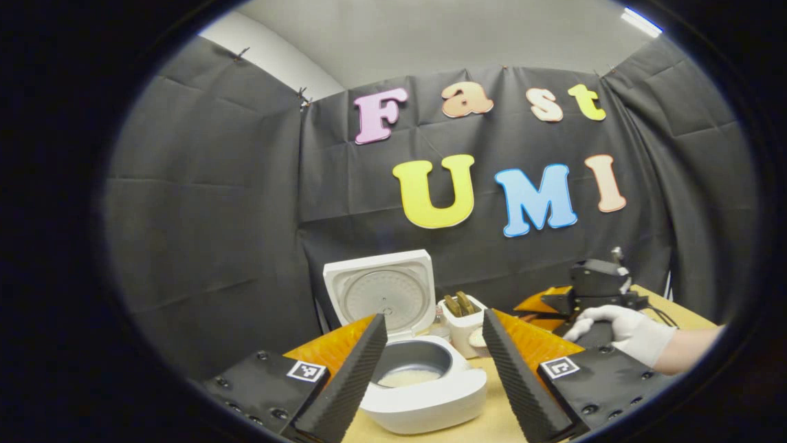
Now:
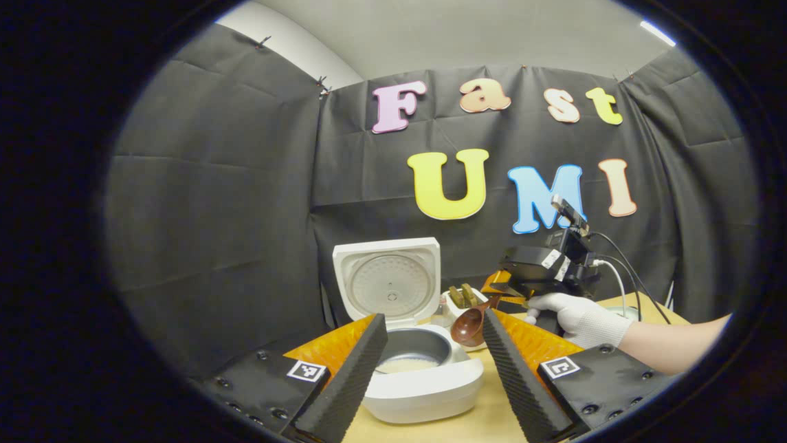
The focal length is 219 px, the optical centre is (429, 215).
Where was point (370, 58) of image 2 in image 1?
[350, 67]
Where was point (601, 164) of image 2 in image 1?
[587, 161]
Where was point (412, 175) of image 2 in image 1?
[398, 185]
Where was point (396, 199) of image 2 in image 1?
[384, 211]
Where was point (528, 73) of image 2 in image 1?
[509, 73]
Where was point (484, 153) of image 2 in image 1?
[470, 158]
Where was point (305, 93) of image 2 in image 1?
[285, 105]
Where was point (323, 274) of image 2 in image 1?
[316, 291]
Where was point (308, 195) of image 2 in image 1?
[295, 211]
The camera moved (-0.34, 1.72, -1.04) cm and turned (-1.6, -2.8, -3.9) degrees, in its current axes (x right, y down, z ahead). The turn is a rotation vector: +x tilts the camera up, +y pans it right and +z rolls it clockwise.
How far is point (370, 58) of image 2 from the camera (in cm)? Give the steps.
Same point in image 1: (350, 67)
Lens distortion: too large to triangulate
Depth by eye ≈ 182.8 cm
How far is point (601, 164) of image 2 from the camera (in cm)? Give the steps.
Same point in image 1: (587, 161)
Lens distortion: too large to triangulate
Depth by eye ≈ 80.1 cm
